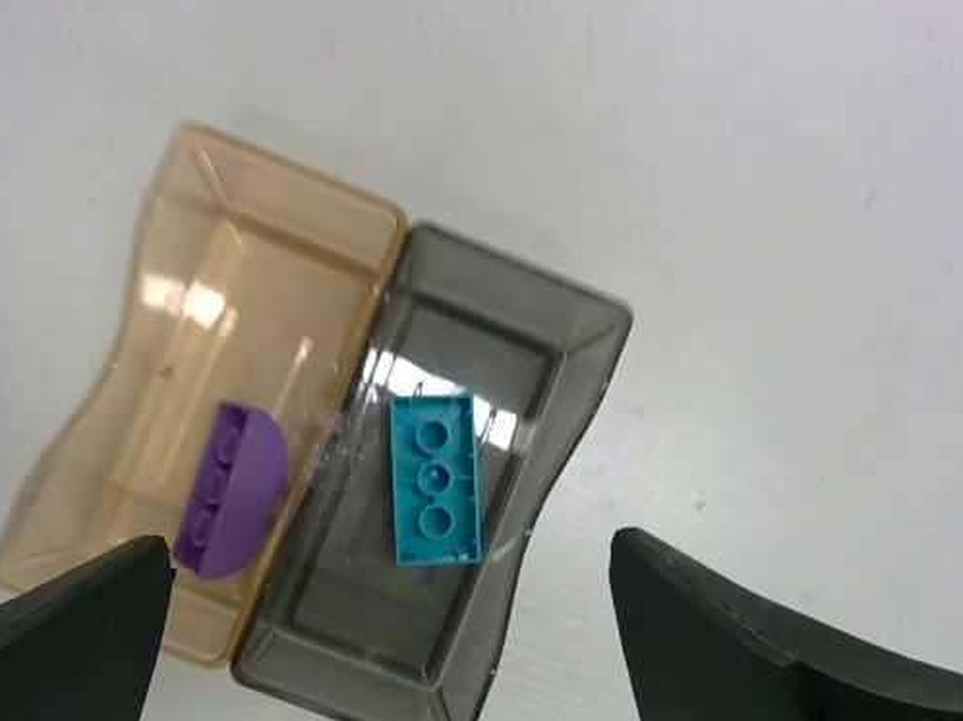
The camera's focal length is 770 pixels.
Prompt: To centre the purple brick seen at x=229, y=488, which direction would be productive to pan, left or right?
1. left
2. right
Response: 1

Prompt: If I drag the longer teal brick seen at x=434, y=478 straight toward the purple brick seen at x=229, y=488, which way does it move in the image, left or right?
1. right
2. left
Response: 2

